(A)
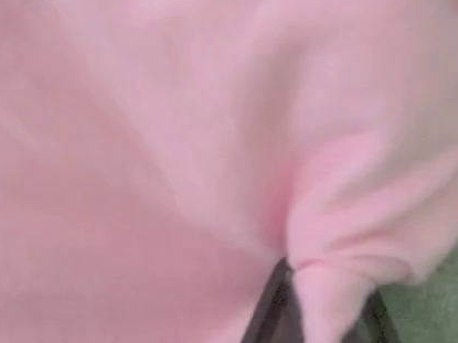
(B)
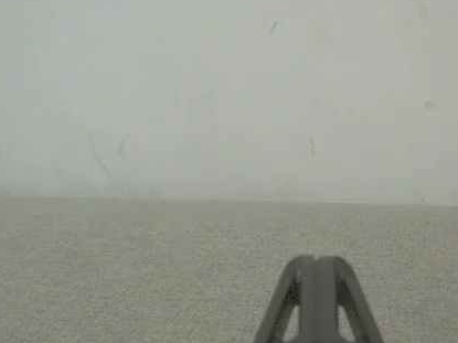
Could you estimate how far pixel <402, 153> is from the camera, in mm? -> 558 mm.
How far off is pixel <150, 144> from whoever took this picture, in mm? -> 653 mm.
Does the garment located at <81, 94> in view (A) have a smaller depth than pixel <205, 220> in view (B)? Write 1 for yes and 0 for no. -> 1
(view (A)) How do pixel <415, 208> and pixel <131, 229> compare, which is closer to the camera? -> Pixel <415, 208>.
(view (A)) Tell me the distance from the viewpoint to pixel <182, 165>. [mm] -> 111 mm.
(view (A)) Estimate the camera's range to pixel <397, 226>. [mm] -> 89 mm.
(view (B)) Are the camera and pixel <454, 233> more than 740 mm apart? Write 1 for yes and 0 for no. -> 0
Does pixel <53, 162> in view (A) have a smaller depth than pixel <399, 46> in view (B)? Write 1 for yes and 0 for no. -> 1
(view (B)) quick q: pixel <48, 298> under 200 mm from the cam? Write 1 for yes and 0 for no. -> 0
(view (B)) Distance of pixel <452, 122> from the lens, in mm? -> 524 mm.
